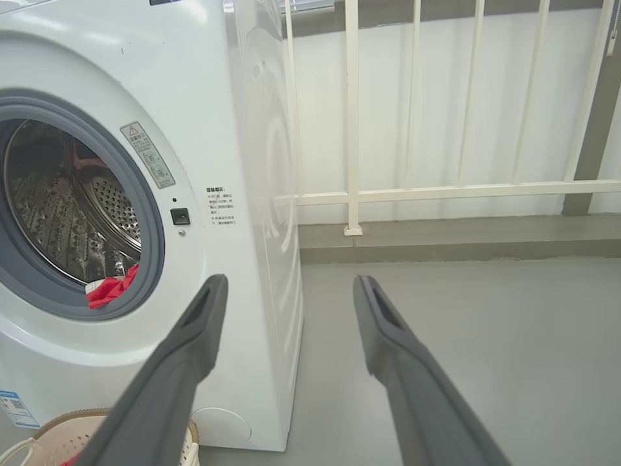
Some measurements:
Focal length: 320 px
Question: Would you say the point at (303, 422) or the point at (536, 42) is farther from the camera? Reply in plain English.
Answer: I'd go with the point at (536, 42).

Question: Estimate how far the point at (536, 42) lies from the point at (457, 265) in the physical scene. Reply in plain English.
Answer: My estimate is 68.3 centimeters.

Question: Is the point at (528, 426) in excess of 40 centimeters from the lens? True or false?
Answer: true

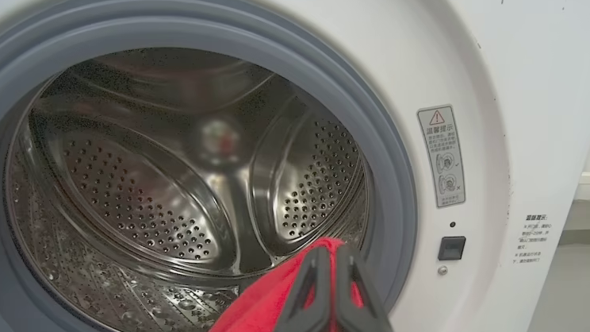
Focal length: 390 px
Question: Would you say the point at (527, 282) or the point at (254, 32) is farther from the camera? Reply in plain English.
Answer: I'd go with the point at (527, 282).

Question: Estimate how far the point at (254, 32) lies from the point at (338, 35) in the physical scene. Reply in plain English.
Answer: My estimate is 5.0 centimeters.

Question: Is the point at (309, 17) in excess of 10 centimeters from the lens? True or false?
Answer: true

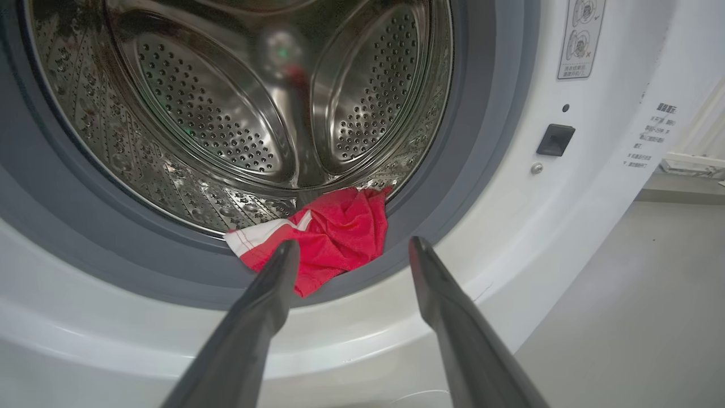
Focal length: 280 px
Question: Would you say the point at (626, 65) or the point at (531, 244) is farther from the camera? Reply in plain English.
Answer: I'd go with the point at (531, 244).

Question: Estimate how far the point at (601, 343) lies from the point at (626, 65) in the physical scene. Reply in plain English.
Answer: My estimate is 78.3 centimeters.

Question: Is the point at (601, 343) in excess of 100 centimeters from the lens? True or false?
Answer: false

